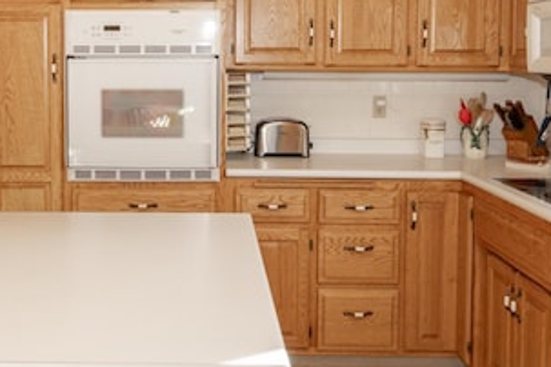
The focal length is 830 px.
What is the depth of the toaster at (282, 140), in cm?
393.2
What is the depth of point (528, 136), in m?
3.73
